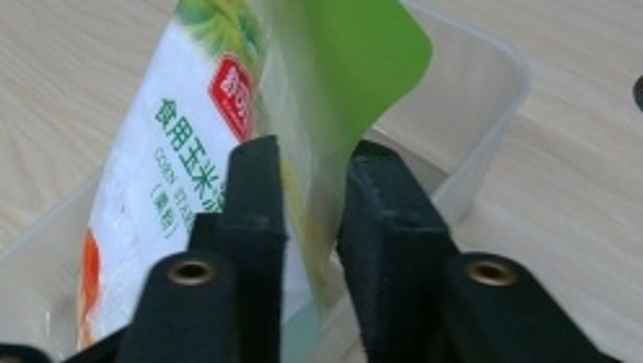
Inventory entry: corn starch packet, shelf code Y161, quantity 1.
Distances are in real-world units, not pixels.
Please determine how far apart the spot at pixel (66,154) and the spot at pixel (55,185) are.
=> 2.3cm
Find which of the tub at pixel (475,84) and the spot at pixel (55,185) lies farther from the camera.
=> the spot at pixel (55,185)
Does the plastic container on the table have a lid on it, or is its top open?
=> Open, no lid
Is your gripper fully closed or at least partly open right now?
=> My gripper is partly open, with a gap between its two fingers.
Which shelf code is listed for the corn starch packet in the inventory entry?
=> The shelf code listed is Y161.
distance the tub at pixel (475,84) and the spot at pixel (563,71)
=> 11.8cm
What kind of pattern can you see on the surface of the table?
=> The table has a pale wood-grain pattern.
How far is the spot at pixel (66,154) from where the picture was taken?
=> 34.0cm
